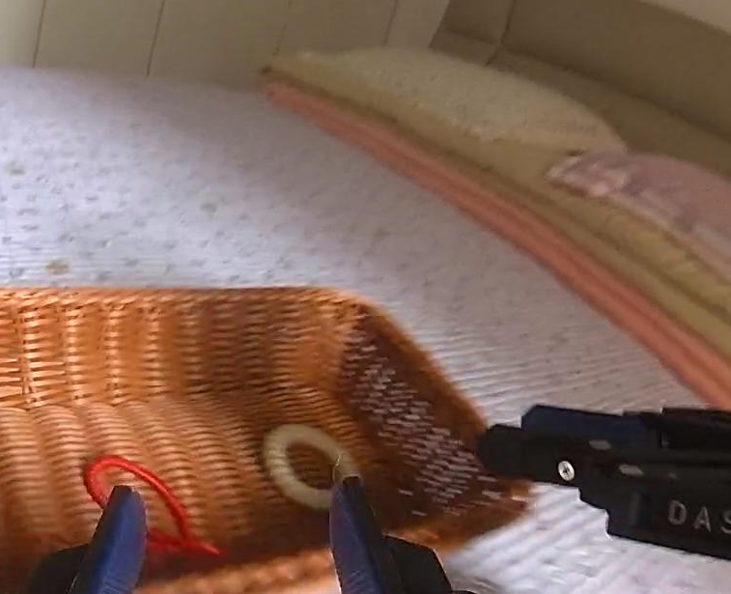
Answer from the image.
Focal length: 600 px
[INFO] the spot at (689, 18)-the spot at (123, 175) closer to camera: The spot at (123, 175).
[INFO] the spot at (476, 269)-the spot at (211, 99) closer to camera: The spot at (476, 269).
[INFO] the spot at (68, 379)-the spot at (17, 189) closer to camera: The spot at (68, 379).
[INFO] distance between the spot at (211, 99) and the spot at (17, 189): 0.798 meters.
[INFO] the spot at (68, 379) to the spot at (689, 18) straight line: 1.594 meters.
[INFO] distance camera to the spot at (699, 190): 0.789 meters.
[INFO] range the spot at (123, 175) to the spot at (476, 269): 0.453 meters.
